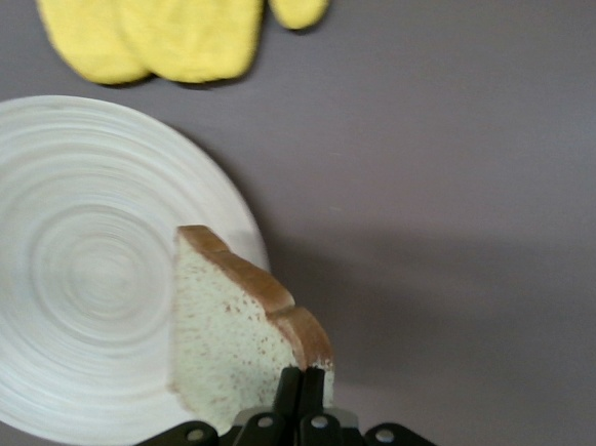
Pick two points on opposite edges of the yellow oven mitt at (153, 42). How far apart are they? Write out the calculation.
True size ≈ 15.7 cm
Edge pixels: (50, 42), (257, 42)
Apparent size = 257 − 50 = 207 px
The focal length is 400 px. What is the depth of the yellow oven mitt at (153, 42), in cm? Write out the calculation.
Distance from the camera = focal length × true size ÷ apparent size = 400 × 15.7 ÷ 207 = 30.3 cm
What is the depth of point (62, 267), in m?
0.340
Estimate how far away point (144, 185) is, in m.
0.319
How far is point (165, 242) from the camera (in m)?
0.333
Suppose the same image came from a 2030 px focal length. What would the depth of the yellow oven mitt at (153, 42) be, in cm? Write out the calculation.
Distance from the camera = focal length × true size ÷ apparent size = 2030 × 15.7 ÷ 207 = 154.0 cm
